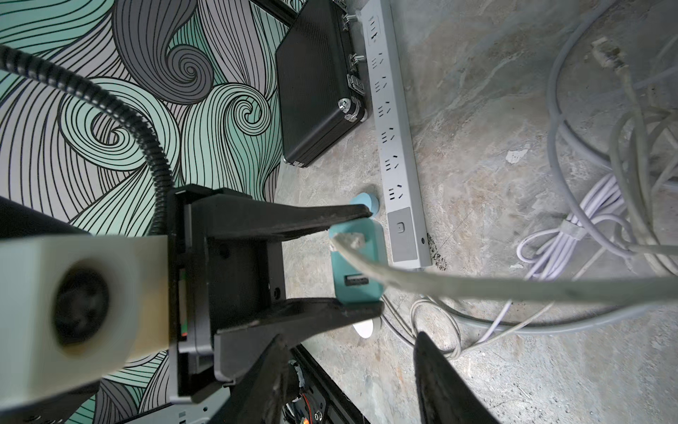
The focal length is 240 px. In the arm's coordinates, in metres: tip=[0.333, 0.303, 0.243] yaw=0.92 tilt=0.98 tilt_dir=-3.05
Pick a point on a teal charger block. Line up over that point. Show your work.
Teal charger block: pixel (356, 289)
Spot straight below the gripper: (503, 292)
Gap right in the picture ≈ -0.016 m
Gap up in the picture ≈ 0.018 m
Picture right, in the arm's axes = (cos(yaw), sin(yaw)) = (cos(0.92), sin(0.92)) = (0.606, 0.796)
Picture up, in the arm's axes = (-sin(yaw), cos(yaw)) = (-0.796, 0.606)
Move = gap right × picture right + gap up × picture up = -0.016 × (0.606, 0.796) + 0.018 × (-0.796, 0.606) = (-0.024, -0.002) m
Target = tip + move = (0.333, 0.303) + (-0.024, -0.002) = (0.309, 0.301) m
Length of the move = √((-0.024)² + (-0.002)²) = 0.024 m
Lined up before the move (within 0.02 m)? 0.024 ≥ 0.02, so no
